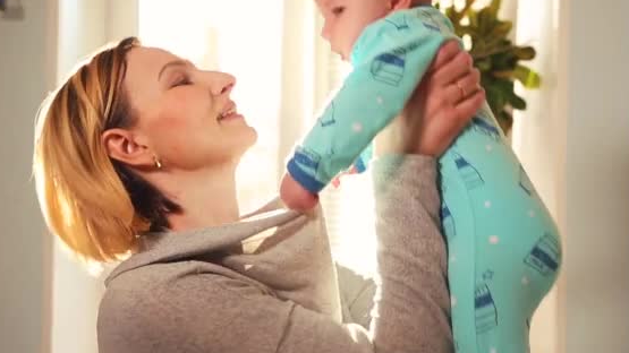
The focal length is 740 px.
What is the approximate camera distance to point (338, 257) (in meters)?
1.51

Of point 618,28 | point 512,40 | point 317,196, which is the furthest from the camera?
point 512,40

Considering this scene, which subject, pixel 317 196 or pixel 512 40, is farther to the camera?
pixel 512 40

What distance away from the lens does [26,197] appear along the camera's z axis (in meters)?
1.82

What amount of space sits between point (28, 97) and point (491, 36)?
46.8 inches

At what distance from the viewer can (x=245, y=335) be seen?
0.88 metres

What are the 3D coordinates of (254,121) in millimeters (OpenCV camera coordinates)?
(-180, -164, 2220)

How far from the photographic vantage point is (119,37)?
215cm

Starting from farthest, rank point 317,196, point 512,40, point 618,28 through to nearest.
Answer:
point 512,40 > point 618,28 > point 317,196

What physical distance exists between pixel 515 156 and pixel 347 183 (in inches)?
50.6

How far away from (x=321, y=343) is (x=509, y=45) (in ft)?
4.29

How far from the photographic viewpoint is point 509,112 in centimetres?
218

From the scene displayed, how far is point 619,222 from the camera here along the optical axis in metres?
1.79

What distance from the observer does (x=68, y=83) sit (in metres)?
1.09

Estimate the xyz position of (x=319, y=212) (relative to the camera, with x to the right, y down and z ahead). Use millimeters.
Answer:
(6, 51, 1067)

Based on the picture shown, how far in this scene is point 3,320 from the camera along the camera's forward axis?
1.81m

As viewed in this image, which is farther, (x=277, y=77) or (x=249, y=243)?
(x=277, y=77)

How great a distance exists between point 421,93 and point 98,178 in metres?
0.46

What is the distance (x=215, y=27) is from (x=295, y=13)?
0.24 meters

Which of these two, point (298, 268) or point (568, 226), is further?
point (568, 226)

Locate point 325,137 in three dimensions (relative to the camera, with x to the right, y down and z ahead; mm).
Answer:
(13, -46, 881)

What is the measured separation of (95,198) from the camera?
40.7 inches

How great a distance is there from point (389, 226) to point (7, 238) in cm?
123
